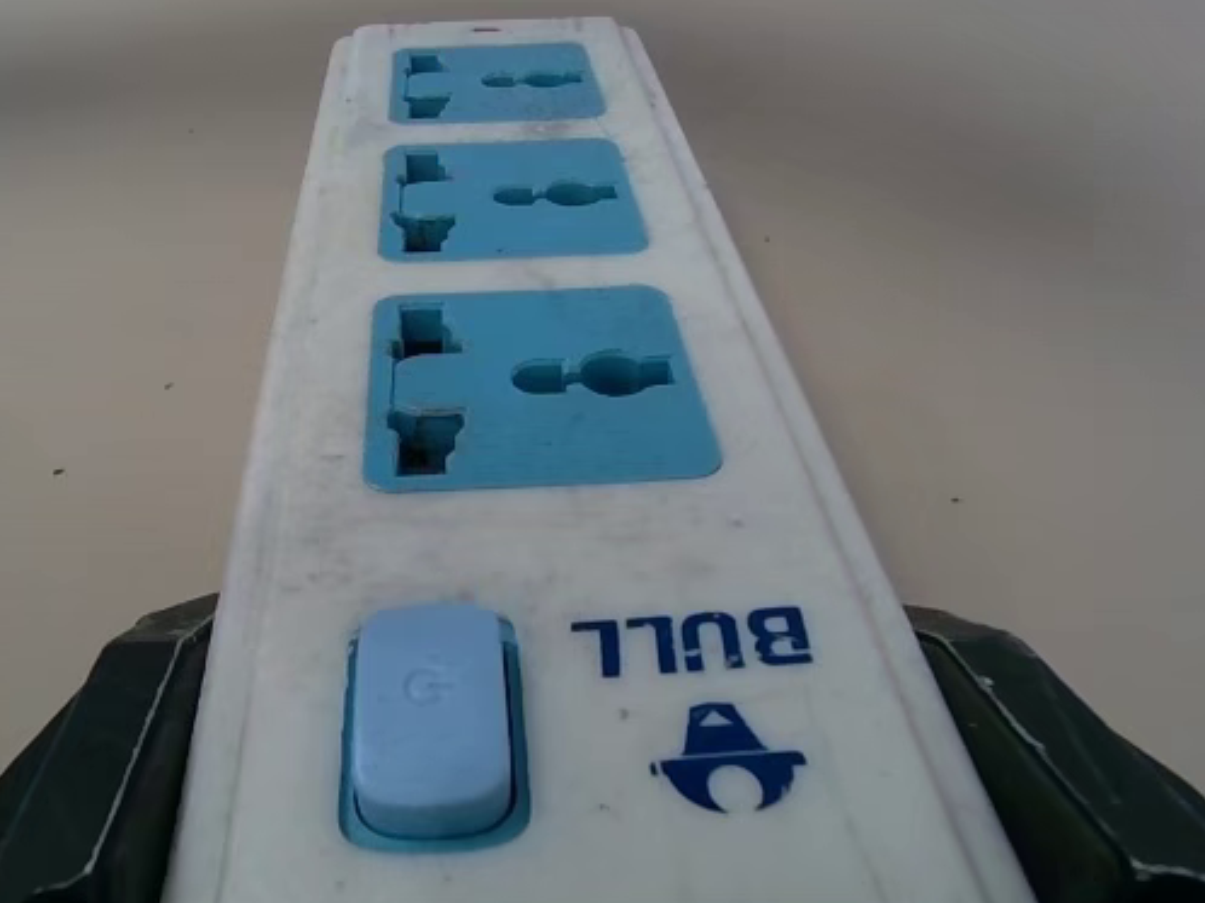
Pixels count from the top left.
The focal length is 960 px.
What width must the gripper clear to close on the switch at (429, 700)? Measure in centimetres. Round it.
1 centimetre.

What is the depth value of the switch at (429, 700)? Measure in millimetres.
66 millimetres.

